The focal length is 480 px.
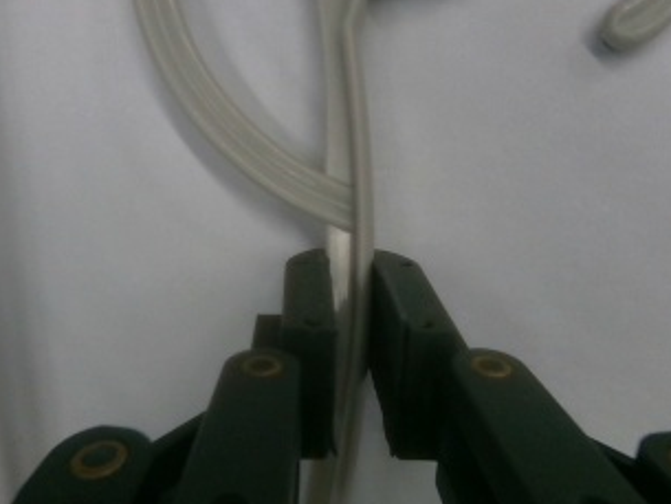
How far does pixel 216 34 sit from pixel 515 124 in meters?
0.076

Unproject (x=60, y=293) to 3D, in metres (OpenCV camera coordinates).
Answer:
(-0.065, 0.010, 0.108)

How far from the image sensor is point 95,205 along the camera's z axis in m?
0.110

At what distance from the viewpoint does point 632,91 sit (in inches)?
4.75

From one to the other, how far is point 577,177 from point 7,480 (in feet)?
0.475

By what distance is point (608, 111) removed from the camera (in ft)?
0.393

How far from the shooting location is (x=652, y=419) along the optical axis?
114mm

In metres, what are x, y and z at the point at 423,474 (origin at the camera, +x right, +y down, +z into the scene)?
(0.019, 0.049, 0.107)

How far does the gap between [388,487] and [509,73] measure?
99mm

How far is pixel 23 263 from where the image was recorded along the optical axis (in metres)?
0.108

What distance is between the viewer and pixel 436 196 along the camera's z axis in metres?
0.115

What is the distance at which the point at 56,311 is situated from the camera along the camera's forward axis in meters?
0.107

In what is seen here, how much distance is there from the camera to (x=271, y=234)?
11.2cm

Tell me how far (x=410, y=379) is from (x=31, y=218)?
0.311 ft

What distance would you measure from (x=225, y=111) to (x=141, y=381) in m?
0.064

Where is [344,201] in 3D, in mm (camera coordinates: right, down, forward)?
(1, -9, 90)

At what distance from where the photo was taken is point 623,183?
0.119 metres

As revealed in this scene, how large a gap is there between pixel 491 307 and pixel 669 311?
0.137 ft
